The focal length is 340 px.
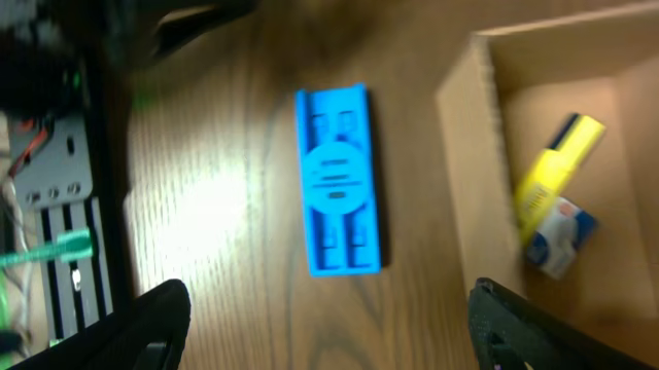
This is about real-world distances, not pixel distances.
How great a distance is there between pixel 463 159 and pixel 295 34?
17.1cm

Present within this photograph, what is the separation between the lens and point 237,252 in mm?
275

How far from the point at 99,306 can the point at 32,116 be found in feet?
0.53

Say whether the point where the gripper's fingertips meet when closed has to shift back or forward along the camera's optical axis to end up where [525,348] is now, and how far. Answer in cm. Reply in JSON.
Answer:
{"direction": "back", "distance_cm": 2.5}

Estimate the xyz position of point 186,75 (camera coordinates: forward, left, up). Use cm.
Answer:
(28.8, 12.1, 9.3)

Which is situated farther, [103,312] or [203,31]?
[103,312]

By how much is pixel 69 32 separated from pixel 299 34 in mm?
164

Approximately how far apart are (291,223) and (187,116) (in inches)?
5.07

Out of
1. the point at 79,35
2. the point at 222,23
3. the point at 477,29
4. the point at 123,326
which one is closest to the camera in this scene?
the point at 123,326

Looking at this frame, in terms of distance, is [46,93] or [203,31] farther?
[46,93]

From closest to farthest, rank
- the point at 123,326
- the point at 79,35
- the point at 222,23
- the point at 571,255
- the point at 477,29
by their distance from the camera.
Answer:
the point at 123,326 < the point at 79,35 < the point at 222,23 < the point at 571,255 < the point at 477,29

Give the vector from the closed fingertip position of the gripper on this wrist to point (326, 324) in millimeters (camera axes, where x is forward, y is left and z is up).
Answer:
(169, -1, -77)

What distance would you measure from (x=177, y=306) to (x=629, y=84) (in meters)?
0.31

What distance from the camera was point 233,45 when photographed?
28.4 cm

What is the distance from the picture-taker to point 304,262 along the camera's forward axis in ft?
0.88

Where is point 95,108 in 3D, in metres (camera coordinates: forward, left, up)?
(0.281, 0.197, 0.064)

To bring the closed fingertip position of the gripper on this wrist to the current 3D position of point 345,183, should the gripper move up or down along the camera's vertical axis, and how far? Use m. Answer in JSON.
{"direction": "up", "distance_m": 0.035}

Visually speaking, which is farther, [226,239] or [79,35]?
[226,239]

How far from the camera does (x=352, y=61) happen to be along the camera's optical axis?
0.893ft

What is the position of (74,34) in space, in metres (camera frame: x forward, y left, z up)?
(0.163, 0.124, 0.074)

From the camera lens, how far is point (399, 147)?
0.27 meters

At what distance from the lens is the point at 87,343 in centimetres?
6.0

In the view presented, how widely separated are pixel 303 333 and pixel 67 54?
0.974 ft

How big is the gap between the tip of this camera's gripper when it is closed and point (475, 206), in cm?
15.0

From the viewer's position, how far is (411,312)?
25.7 cm

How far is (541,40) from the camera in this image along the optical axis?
17.4 centimetres

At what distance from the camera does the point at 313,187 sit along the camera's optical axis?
0.806 ft
